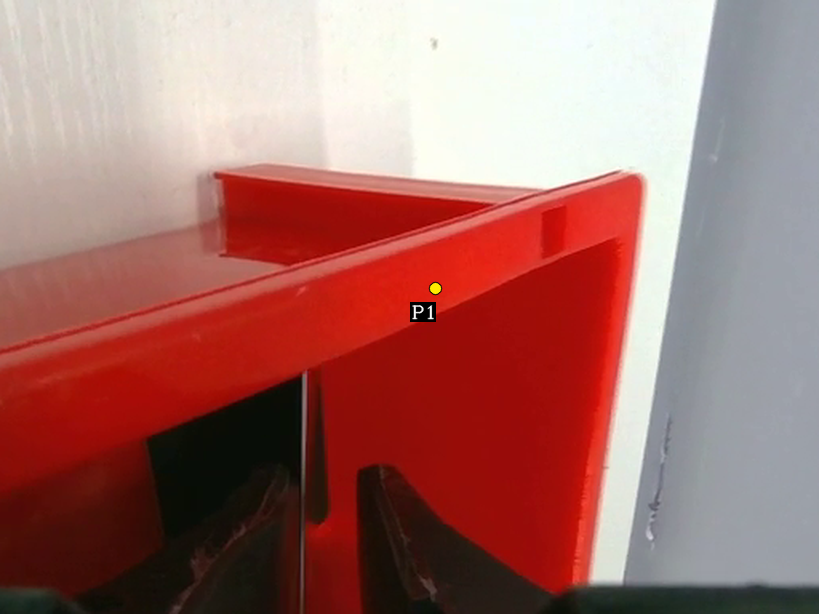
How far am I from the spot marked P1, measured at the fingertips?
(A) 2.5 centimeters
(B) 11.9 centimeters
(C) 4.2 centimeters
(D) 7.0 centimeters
D
